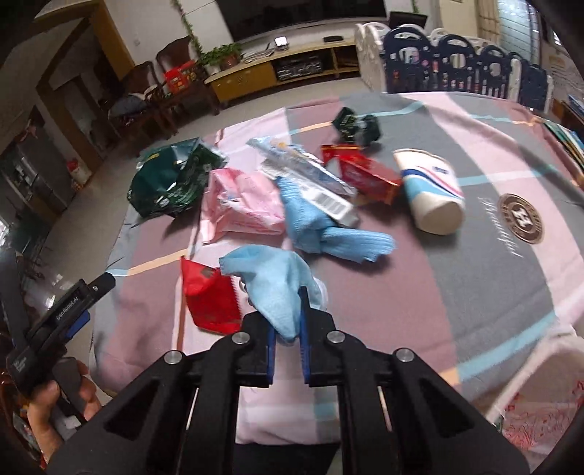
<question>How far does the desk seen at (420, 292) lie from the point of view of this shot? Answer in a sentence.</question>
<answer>The depth of the desk seen at (420, 292) is 6.7 inches.</answer>
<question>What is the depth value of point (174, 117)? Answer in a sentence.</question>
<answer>Measured from the camera, point (174, 117) is 82.9 inches away.</answer>
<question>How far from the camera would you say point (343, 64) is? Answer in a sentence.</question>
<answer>Point (343, 64) appears at a camera distance of 63.7 inches.</answer>
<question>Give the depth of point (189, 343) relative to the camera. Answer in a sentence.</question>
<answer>Looking through the camera, point (189, 343) is about 7.9 inches away.</answer>
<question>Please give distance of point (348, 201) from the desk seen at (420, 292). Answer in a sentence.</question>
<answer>Between point (348, 201) and the desk seen at (420, 292), the distance is 4.2 inches.</answer>
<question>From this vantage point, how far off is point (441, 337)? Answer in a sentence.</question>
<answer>Along the camera's viewing axis, point (441, 337) is 5.6 inches out.</answer>
